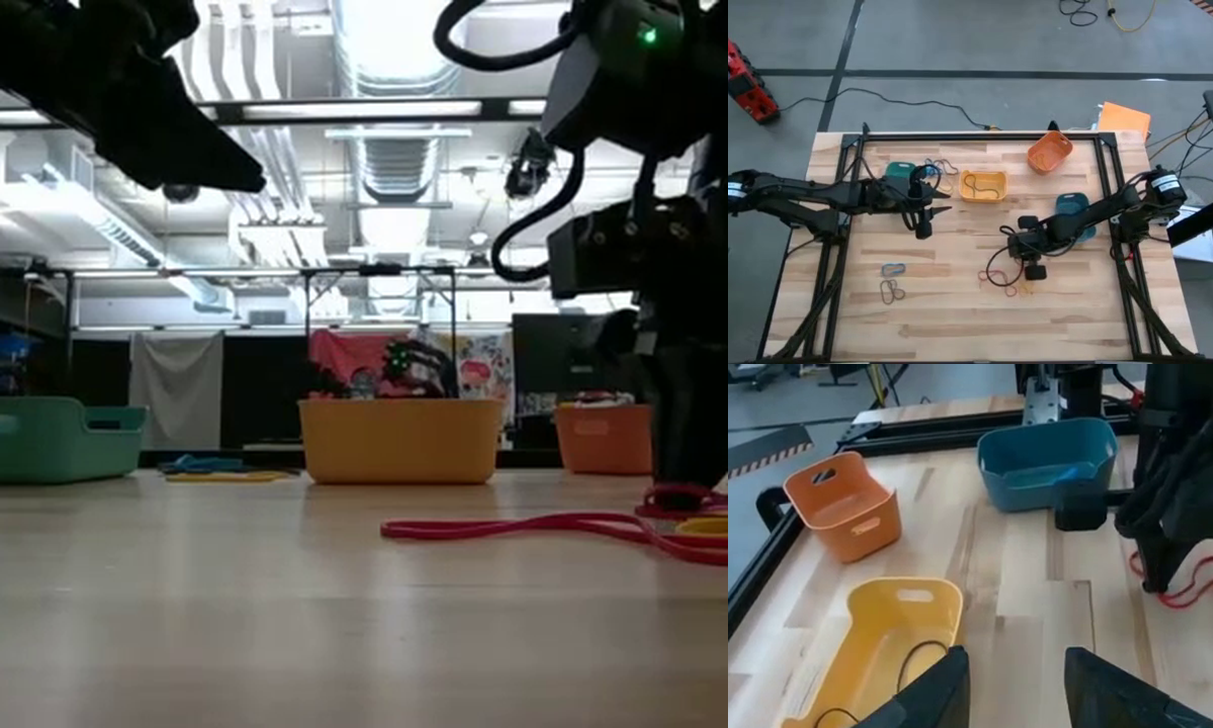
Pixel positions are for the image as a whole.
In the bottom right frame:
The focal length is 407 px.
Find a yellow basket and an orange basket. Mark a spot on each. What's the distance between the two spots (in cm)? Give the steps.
Yellow basket: pixel (878, 634), depth ~ 36.7 cm
Orange basket: pixel (844, 502), depth ~ 54.3 cm
Difference across the image ~ 18.4 cm
Depth difference = 54.3 - 36.7 = 17.6 cm
Straight-line distance = sqrt(difference across the image**2 + depth difference**2) = sqrt(18.4**2 + 17.6**2) = 25.5 cm
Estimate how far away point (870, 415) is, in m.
0.747
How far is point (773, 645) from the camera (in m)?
0.394
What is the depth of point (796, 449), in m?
2.768
